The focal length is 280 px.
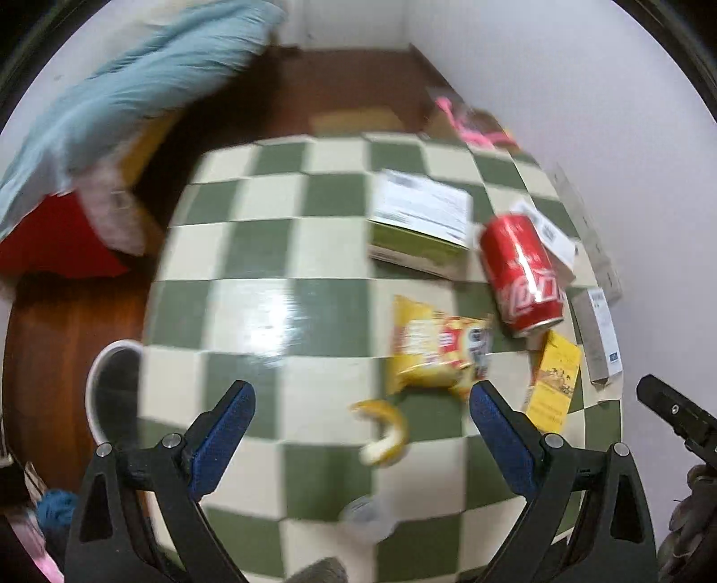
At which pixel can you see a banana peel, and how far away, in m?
(398, 433), 0.188 m

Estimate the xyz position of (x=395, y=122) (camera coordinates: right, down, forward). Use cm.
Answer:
(10.6, -57.0, 72.1)

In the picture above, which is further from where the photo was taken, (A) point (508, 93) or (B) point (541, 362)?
(A) point (508, 93)

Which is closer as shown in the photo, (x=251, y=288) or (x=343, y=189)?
(x=251, y=288)

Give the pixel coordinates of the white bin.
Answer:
[105,395]

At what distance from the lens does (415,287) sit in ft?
0.848

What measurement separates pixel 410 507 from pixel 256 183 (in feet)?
1.264

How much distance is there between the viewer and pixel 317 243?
27.2 cm

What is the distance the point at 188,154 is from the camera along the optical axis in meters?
0.931

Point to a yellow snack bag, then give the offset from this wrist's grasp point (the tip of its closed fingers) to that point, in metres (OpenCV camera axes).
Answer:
(437, 354), offset (0.056, 0.002, 0.064)

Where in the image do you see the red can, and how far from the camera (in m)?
(522,274), 0.207 m

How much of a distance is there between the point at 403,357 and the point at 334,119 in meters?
0.805

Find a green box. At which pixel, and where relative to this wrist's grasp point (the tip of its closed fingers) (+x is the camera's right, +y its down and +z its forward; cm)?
(419, 224), offset (4.7, -10.0, 8.4)

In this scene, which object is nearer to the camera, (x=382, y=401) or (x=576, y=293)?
(x=382, y=401)

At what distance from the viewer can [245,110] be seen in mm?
1073

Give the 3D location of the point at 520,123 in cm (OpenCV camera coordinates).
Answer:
(56.1, -64.6, 70.0)

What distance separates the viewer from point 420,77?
1.347 meters

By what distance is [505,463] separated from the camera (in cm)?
7.4

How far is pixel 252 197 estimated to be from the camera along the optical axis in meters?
0.294

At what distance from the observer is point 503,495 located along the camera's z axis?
18.6 centimetres

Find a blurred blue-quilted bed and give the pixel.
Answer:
(134, 90)

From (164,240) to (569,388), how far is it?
1.001 metres

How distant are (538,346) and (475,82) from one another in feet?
4.302
